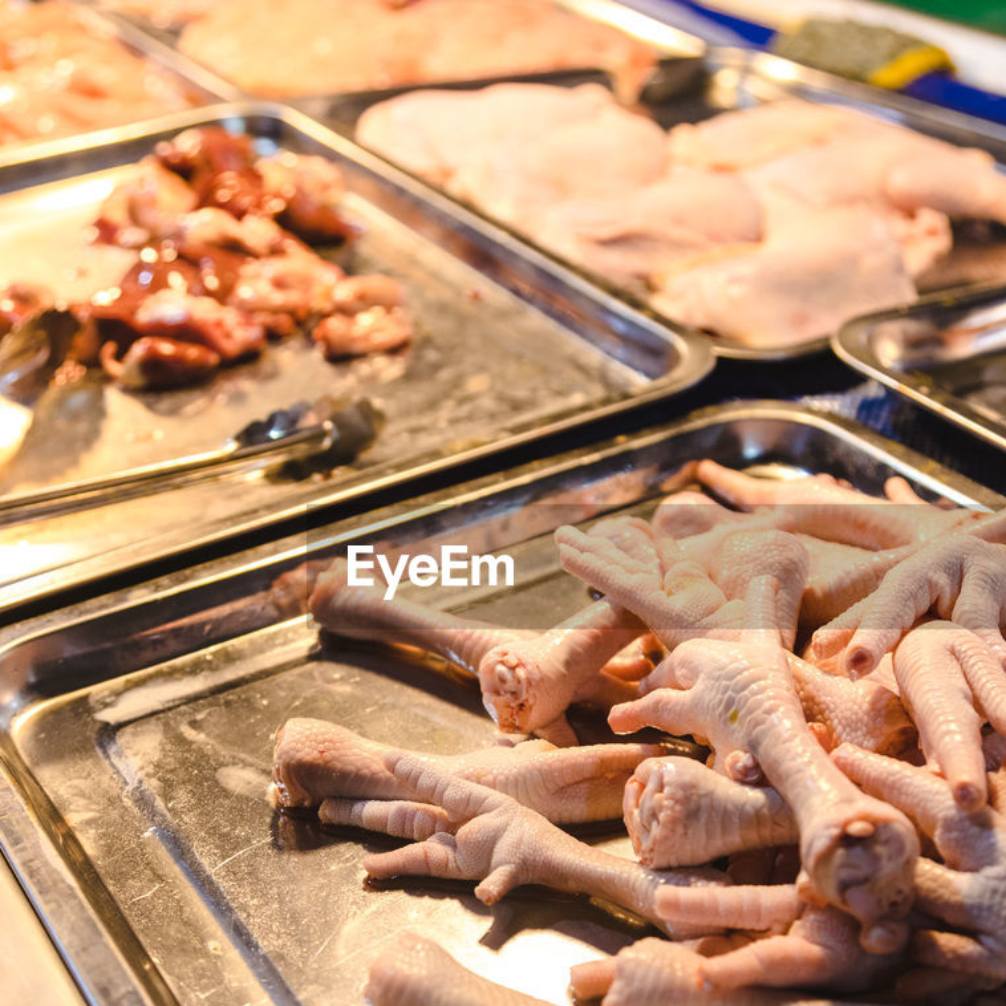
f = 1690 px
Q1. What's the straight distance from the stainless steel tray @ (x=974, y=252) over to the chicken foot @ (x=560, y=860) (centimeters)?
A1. 40.1 cm

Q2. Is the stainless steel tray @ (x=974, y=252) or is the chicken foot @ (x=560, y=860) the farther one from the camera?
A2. the stainless steel tray

